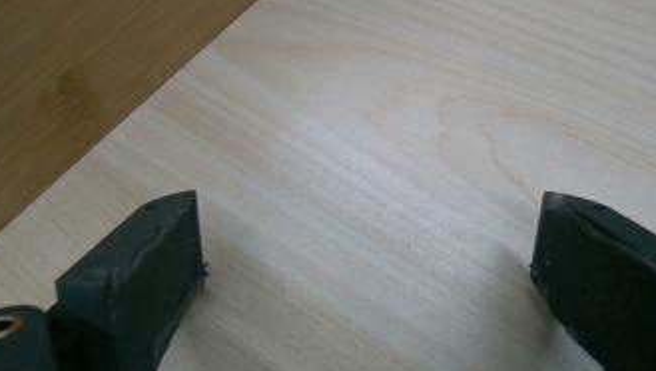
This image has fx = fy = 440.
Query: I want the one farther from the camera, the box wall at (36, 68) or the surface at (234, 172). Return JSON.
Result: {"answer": "surface at (234, 172)"}
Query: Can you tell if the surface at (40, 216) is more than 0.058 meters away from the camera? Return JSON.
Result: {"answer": true}
